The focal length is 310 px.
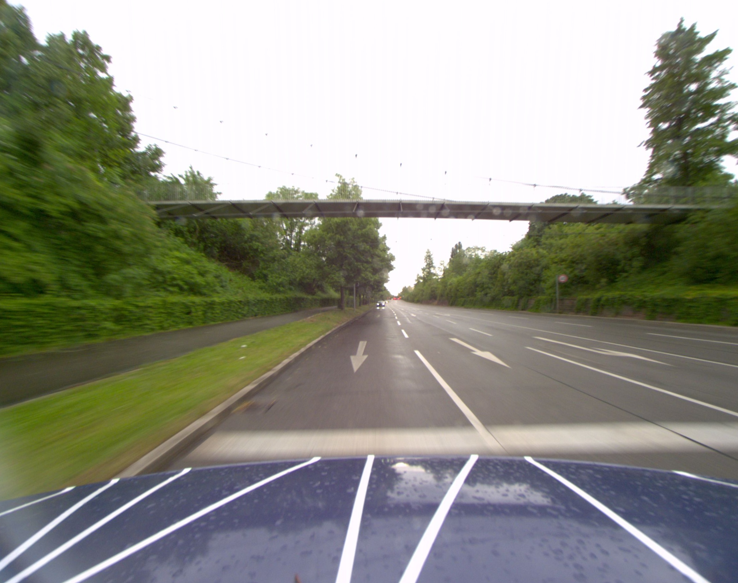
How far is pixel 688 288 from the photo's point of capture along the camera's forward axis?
15693 mm

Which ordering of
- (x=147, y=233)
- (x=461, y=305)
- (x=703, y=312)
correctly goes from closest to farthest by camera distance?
(x=147, y=233) < (x=703, y=312) < (x=461, y=305)

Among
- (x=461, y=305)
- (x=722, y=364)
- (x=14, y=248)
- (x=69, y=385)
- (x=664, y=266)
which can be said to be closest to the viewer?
(x=69, y=385)

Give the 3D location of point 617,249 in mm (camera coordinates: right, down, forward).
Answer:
(17001, -2813, 20929)

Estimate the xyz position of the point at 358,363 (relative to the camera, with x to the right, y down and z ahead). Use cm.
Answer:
(-29, 192, 808)

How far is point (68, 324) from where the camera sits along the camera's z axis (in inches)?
329

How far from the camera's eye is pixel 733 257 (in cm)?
1350

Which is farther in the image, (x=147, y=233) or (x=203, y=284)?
(x=203, y=284)

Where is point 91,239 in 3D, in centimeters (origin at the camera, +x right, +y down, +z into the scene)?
(-882, -164, 985)

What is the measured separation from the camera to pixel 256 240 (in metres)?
28.5

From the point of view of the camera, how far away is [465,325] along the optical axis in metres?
18.1

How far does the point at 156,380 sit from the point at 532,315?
27.7m

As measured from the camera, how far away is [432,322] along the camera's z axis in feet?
67.4

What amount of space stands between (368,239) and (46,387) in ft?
71.5

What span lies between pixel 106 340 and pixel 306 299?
2066 cm

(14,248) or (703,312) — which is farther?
(703,312)

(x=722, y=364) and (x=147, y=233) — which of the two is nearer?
(x=722, y=364)

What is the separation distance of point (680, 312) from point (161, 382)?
68.5 feet

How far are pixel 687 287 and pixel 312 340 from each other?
19.3 metres

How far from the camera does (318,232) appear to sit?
25041 mm

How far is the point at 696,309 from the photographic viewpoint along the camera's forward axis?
540 inches

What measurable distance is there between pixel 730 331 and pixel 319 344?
16.2m

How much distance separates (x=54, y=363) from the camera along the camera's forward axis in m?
7.02
